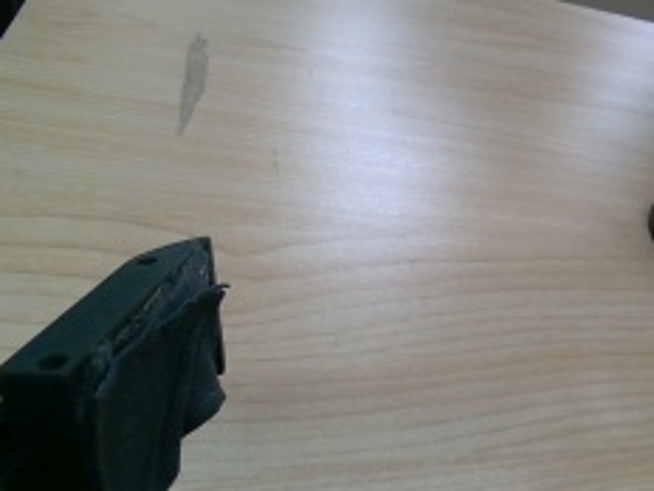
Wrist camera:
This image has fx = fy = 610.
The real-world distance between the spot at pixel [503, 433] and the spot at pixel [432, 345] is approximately 0.033 m.
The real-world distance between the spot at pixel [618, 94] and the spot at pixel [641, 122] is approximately 0.036 m.
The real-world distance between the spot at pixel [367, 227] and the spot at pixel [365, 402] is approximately 0.075 m.
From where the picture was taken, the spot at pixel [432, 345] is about 0.180 m away.
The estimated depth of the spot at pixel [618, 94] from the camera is 0.372 m.
